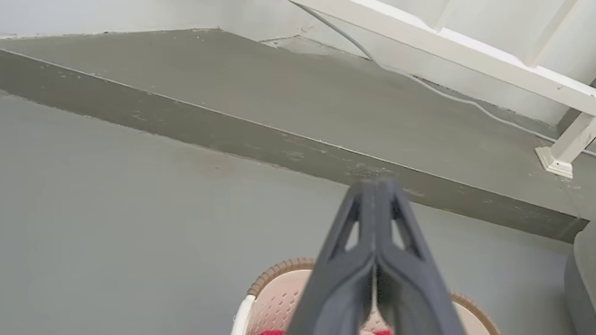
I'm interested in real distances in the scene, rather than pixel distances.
Input: Any idea how far pixel (307,116) is from pixel (134,73)?
Output: I get 26.5 cm.
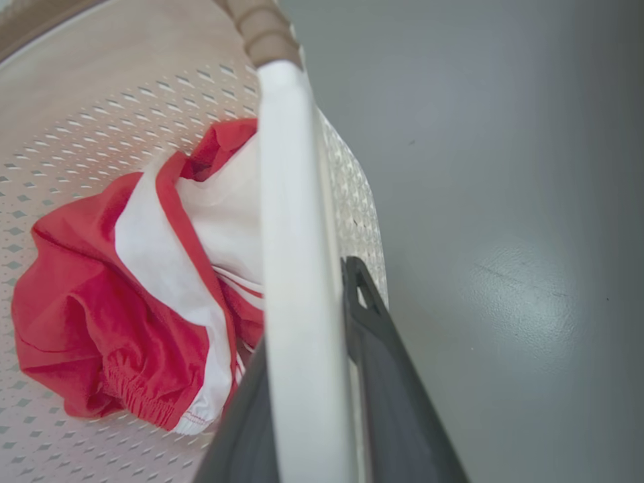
Input: Any idea how far pixel (166,379) is from pixel (70,260)?
Output: I get 8.4 cm.
